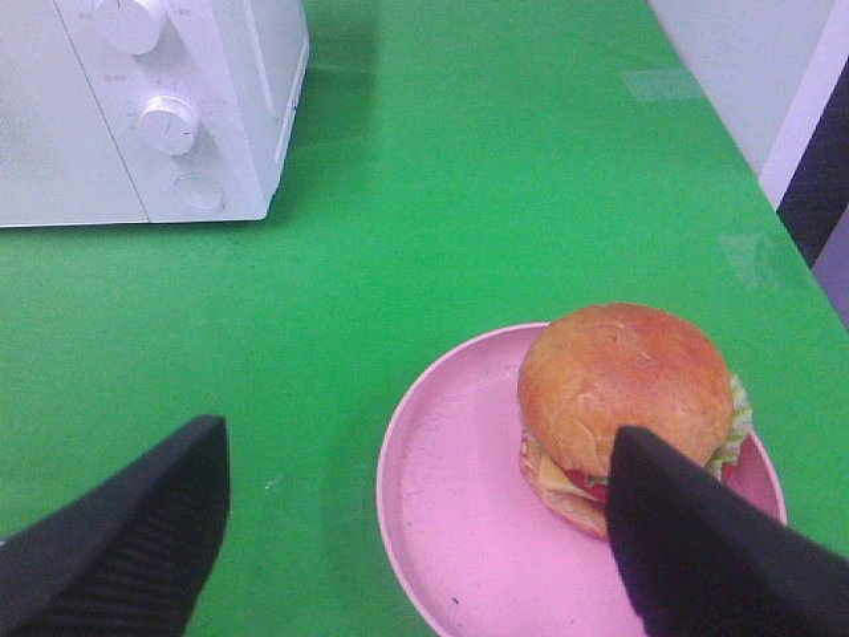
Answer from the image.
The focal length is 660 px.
**Question:** Please report the left/right offset of the glossy brown-bunned burger near (624,385) from the gripper.
**Answer:** 95 mm right

**Question:** hmm, the pink plate near (451,519)... left of my hand or right?
**Answer:** right

**Question:** Looking down the gripper's axis, how far ahead of the tips is the pink plate near (451,519)?
**Answer:** 192 mm

**Question:** How far does the hand need to go straight ahead to be even with the glossy brown-bunned burger near (624,385)?
**Answer:** 166 mm

